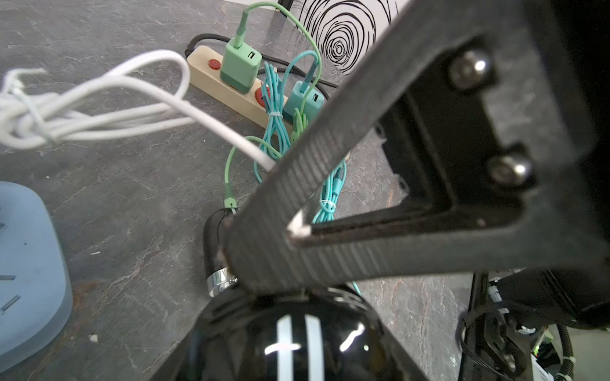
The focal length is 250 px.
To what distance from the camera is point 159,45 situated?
13.26 inches

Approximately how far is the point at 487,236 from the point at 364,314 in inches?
1.36

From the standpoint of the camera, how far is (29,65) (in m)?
0.219

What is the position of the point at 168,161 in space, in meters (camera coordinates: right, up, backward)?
(-0.138, 0.028, -0.240)

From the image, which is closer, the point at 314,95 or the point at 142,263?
the point at 142,263

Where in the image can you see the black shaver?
[215,245]

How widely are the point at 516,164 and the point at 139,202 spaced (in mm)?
239

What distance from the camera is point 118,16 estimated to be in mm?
327

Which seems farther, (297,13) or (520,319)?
(297,13)

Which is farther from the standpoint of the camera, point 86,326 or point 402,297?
point 402,297

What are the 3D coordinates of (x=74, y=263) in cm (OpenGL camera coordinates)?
(-15.7, -4.7, -15.9)

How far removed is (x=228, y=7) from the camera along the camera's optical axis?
533 millimetres

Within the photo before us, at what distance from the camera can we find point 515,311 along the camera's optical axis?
1.123 ft

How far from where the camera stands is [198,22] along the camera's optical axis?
43.0 centimetres

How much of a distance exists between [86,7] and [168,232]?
0.332 meters

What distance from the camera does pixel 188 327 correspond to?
0.173 meters

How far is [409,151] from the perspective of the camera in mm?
75

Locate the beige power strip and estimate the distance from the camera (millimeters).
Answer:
(206, 72), 307 millimeters

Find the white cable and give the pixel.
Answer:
(99, 111)

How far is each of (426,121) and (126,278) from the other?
20.4 centimetres
